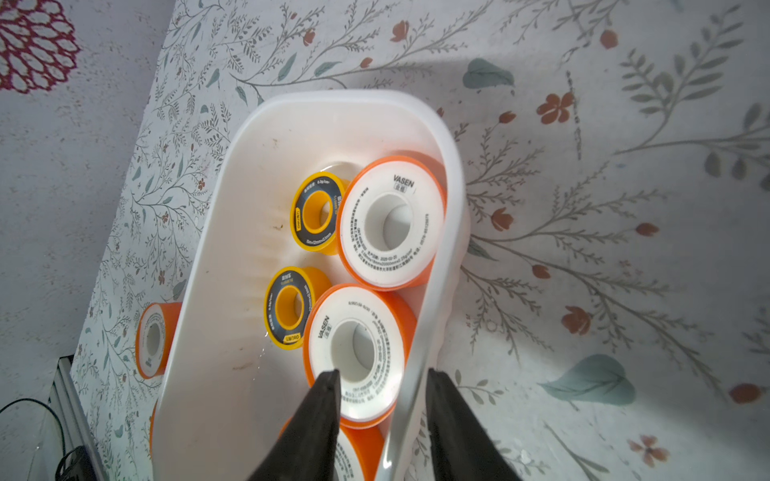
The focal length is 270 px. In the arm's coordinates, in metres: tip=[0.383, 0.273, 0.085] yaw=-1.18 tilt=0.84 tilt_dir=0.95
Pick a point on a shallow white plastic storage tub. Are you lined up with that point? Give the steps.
Shallow white plastic storage tub: at (234, 388)
Going straight down, the gripper lands at: (394, 382)
Error right in the image ≈ -0.166 m
Error up in the image ≈ -0.036 m
Image right, in the arm's axes = (cos(yaw), sin(yaw)) = (cos(-1.18), sin(-1.18)) = (0.381, -0.925)
Image up, in the arm's axes = (-sin(yaw), cos(yaw)) = (0.925, 0.381)
Move = error right × image right + error up × image up = -0.166 × (0.381, -0.925) + (-0.036) × (0.925, 0.381) = (-0.097, 0.140) m
New position = tip + move = (0.383, 0.273) + (-0.097, 0.140) = (0.286, 0.413) m
Length of the move = √((-0.097)² + 0.140²) = 0.170 m
Lined up (within 0.02 m)? 0.170 ≥ 0.02, so no
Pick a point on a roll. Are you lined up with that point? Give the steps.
Roll: at (394, 201)
Going straight down, the gripper lands at: (394, 382)
Error right in the image ≈ -0.019 m
Error up in the image ≈ 0.082 m
Image right, in the arm's axes = (cos(yaw), sin(yaw)) = (cos(-1.18), sin(-1.18)) = (0.381, -0.925)
Image up, in the arm's axes = (-sin(yaw), cos(yaw)) = (0.925, 0.381)
Move = error right × image right + error up × image up = -0.019 × (0.381, -0.925) + 0.082 × (0.925, 0.381) = (0.069, 0.049) m
New position = tip + move = (0.383, 0.273) + (0.069, 0.049) = (0.452, 0.322) m
Length of the move = √(0.069² + 0.049²) = 0.085 m
Lined up (within 0.02 m)? 0.085 ≥ 0.02, so no
